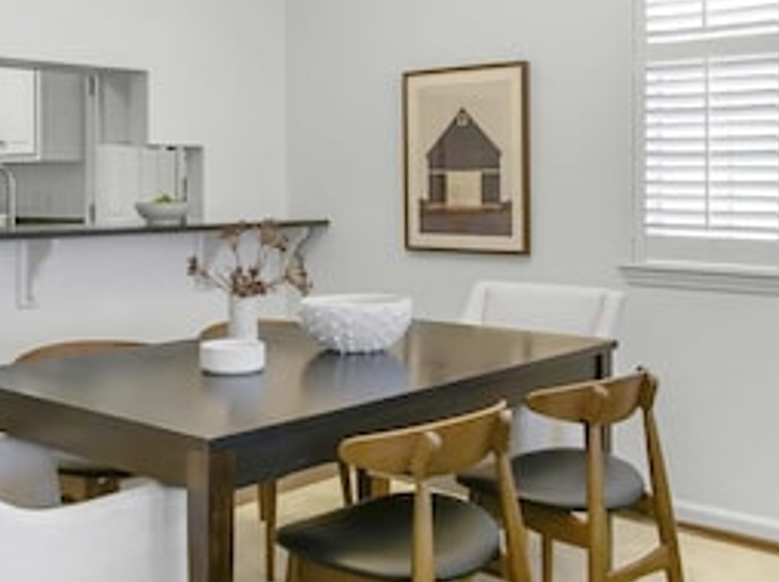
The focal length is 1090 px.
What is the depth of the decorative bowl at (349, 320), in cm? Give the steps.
Edges: (298, 320), (413, 320)
True span ≈ 30.7 cm
Span in the image = 413 − 298 = 115 px
Depth = focal length × true span / span in the image = 1090 × 30.7 / 115 = 291.0 cm
